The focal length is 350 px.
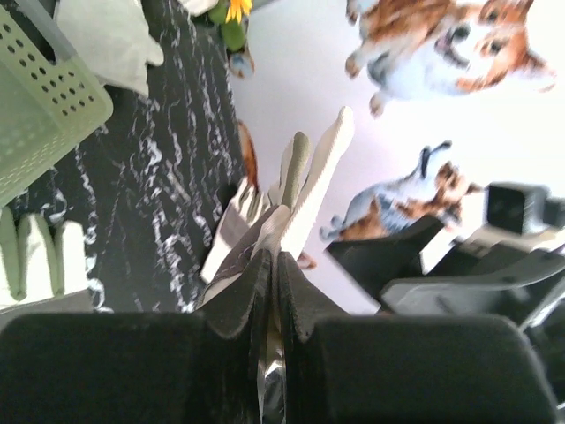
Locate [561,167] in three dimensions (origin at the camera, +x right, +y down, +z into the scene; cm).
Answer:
(47.1, -7.9, 56.3)

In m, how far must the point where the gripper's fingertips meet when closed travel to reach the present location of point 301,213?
0.023

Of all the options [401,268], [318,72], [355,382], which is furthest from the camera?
[318,72]

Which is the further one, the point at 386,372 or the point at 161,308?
the point at 161,308

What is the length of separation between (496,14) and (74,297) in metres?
0.777

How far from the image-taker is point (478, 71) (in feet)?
2.002

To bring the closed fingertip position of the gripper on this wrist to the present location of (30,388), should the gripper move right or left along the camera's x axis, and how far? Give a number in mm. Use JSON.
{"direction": "left", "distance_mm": 21}

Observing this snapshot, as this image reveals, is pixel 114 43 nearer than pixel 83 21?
No

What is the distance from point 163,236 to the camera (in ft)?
1.726

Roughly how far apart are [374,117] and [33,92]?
0.572 meters

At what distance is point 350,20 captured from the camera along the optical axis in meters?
0.708

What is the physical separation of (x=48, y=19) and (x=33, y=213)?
0.193 meters

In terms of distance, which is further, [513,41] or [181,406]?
[513,41]

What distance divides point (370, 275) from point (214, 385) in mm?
272

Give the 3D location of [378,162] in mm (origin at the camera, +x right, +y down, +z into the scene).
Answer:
(208, -106, 703)

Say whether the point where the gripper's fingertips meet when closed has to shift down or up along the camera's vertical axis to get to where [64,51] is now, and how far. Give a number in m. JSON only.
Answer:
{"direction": "up", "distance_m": 0.183}

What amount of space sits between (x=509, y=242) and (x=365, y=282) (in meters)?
0.115

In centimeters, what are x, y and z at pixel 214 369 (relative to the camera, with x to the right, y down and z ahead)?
(-0.8, 2.0, 4.5)

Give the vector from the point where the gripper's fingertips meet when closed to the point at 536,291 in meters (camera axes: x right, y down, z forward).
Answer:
(0.163, 0.029, 0.063)

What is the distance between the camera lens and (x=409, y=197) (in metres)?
0.679

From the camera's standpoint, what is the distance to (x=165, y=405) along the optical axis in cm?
2.9

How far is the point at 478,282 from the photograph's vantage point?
21.2cm

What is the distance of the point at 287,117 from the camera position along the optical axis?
2.599 feet

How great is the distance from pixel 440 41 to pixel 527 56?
0.471 ft

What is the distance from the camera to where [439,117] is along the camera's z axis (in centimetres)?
64.5

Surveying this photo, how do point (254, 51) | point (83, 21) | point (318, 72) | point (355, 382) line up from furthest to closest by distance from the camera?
point (254, 51), point (318, 72), point (83, 21), point (355, 382)

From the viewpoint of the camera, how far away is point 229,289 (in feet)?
0.325
